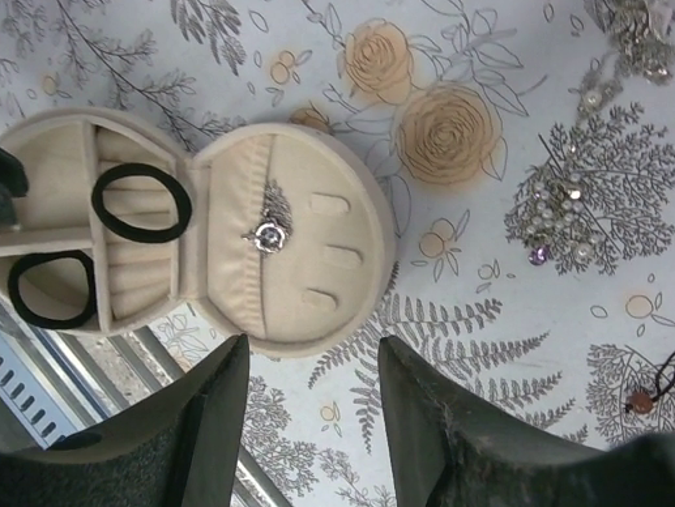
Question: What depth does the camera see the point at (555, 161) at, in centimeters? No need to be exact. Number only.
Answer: 20

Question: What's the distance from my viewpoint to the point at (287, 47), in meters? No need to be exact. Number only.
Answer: 0.22

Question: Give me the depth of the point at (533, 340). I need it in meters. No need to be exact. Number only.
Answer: 0.21

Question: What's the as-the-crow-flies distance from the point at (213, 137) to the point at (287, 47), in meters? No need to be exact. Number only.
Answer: 0.05

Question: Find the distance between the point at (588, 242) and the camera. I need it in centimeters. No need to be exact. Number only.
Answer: 20

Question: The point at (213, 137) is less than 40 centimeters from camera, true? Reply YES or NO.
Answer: YES.

